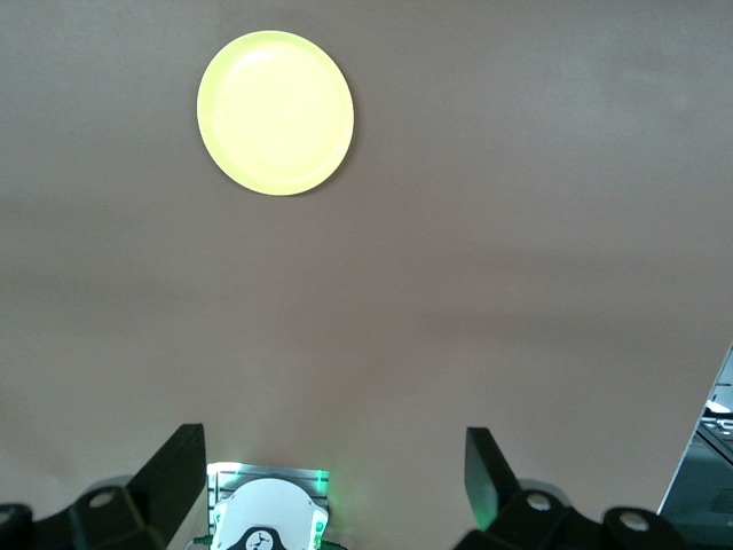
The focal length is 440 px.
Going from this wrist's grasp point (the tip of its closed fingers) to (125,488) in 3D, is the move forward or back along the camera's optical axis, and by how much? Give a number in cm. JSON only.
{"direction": "back", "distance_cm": 5.0}

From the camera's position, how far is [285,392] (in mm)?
669

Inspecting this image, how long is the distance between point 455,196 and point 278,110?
24.5 centimetres

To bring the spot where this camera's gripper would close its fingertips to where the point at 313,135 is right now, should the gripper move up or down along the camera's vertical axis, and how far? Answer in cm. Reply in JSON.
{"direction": "up", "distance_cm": 23.3}

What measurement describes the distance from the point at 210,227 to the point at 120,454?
0.411 meters

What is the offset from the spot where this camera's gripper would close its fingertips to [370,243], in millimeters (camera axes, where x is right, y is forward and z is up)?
(12, 433, 104)

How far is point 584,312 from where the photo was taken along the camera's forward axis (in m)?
0.635

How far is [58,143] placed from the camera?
54.6cm

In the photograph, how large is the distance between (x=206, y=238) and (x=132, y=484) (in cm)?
51.0

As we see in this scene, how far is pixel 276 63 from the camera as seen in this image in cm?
51.7

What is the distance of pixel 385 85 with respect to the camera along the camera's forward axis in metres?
0.533

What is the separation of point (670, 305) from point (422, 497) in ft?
1.608

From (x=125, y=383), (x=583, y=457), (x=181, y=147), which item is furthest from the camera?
(x=583, y=457)

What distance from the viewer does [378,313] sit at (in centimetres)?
62.9

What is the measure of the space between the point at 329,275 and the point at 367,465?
33.0 centimetres

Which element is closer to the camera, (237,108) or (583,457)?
(237,108)

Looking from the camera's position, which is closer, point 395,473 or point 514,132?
point 514,132

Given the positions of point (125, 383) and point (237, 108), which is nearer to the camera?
point (237, 108)

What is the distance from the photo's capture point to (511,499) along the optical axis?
110 mm

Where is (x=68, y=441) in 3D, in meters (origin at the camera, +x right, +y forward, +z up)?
(-0.474, 0.690, -0.259)

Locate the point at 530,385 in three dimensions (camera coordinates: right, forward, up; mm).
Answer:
(246, 673, -166)

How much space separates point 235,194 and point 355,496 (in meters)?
0.524

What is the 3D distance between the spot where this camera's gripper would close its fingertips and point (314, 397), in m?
0.528

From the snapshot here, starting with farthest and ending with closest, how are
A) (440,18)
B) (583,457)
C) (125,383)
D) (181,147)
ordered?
(583,457) → (125,383) → (181,147) → (440,18)

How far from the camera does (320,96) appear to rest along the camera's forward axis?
0.530m

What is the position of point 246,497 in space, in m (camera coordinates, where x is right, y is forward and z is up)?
(-0.190, 0.681, -0.342)

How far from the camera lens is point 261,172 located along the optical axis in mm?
558
